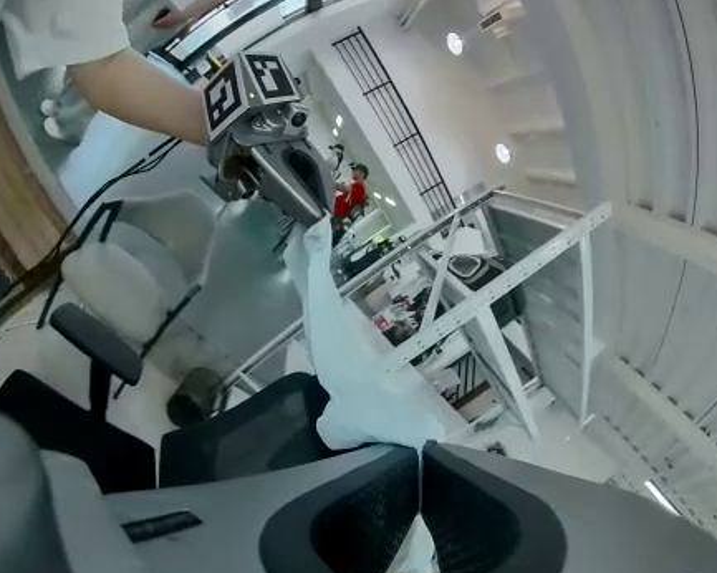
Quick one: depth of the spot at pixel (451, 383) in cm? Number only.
380
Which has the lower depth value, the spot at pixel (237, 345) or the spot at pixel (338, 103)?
spot at pixel (237, 345)
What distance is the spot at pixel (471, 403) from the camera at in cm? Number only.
470
